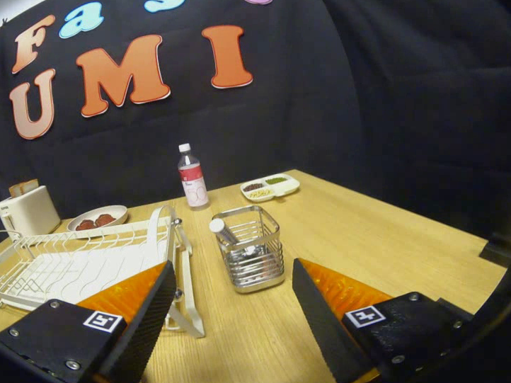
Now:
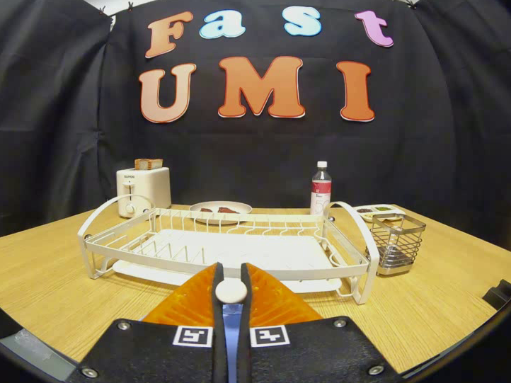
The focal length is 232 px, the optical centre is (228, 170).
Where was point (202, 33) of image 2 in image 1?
[62, 34]
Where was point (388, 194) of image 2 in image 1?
[286, 159]
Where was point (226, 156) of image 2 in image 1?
[100, 157]
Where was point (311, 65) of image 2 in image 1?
[173, 39]
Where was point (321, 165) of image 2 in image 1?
[184, 148]
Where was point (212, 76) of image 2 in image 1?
[72, 77]
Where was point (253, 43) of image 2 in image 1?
[111, 31]
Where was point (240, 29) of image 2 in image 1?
[99, 19]
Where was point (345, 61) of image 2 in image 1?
[211, 27]
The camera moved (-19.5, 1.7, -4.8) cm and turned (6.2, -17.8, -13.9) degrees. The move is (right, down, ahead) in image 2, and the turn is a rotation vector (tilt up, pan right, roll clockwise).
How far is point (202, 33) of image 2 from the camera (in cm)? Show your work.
In image 1: (62, 34)
Lens distortion: too large to triangulate
Estimated depth ≈ 92.4 cm
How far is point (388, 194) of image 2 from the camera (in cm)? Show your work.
In image 1: (286, 159)
Lens distortion: too large to triangulate
Estimated depth ≈ 79.1 cm
